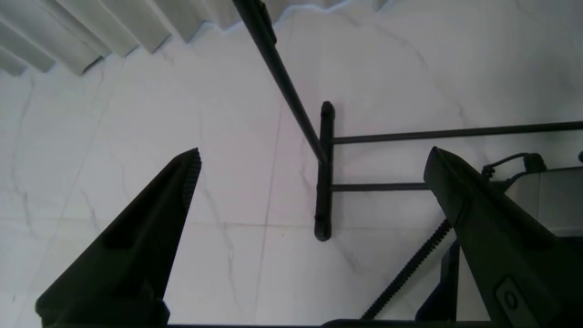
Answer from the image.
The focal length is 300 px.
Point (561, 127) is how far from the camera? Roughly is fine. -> 69 centimetres, roughly.
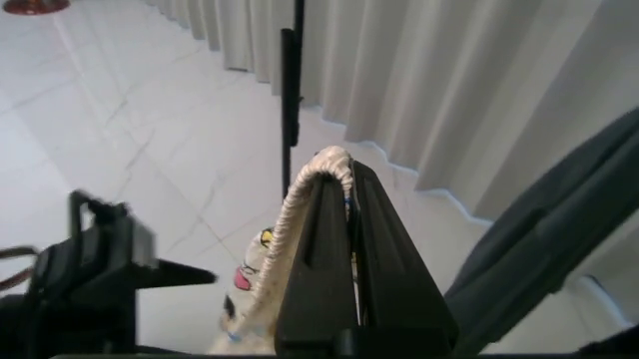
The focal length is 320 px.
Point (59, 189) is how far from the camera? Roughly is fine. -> 120 centimetres, roughly.
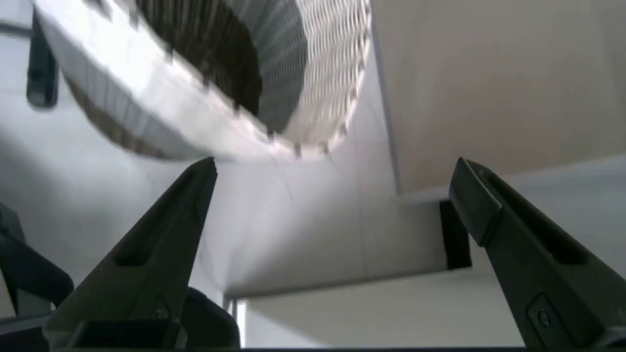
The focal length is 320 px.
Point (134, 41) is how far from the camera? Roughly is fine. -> 26 centimetres, roughly.
